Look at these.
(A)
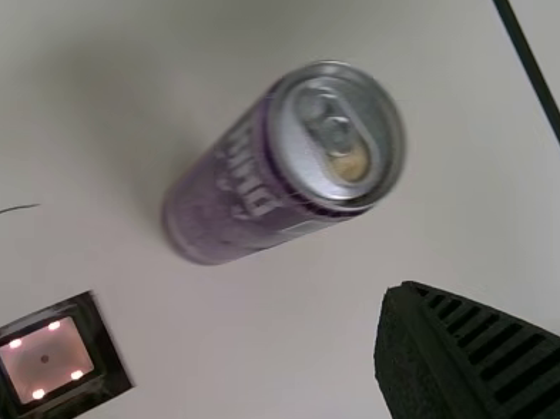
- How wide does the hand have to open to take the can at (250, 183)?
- about 6 centimeters
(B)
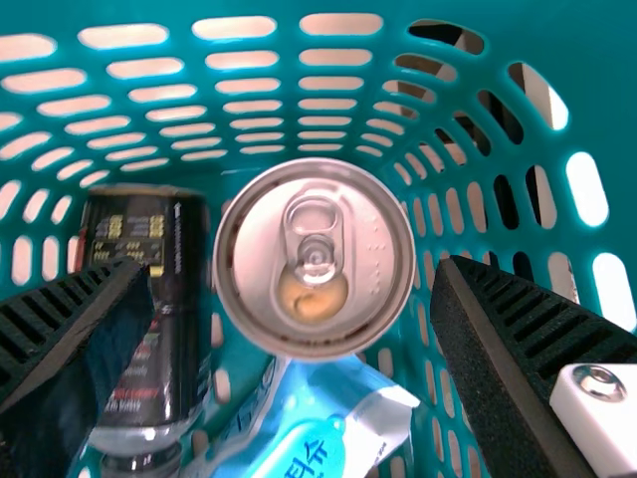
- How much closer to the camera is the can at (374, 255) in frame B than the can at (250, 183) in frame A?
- 11 centimeters
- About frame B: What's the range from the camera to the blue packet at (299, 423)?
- about 20 centimeters
